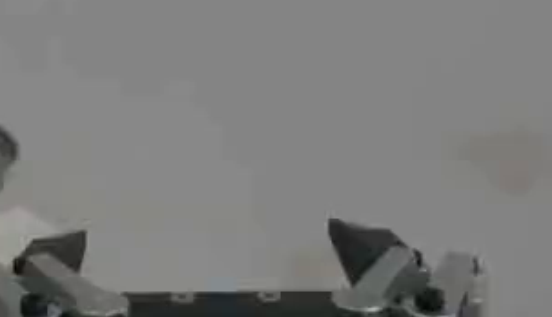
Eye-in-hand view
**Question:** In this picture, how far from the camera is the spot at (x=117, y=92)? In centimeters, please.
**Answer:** about 66.2 cm

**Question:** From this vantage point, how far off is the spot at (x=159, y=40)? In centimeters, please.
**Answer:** about 65.6 cm

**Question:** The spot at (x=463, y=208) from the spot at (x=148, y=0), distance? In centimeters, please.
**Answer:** about 41.5 cm

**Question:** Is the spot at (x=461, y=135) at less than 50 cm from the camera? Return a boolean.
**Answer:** false

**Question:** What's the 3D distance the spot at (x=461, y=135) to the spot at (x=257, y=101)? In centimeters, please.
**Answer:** about 21.9 cm

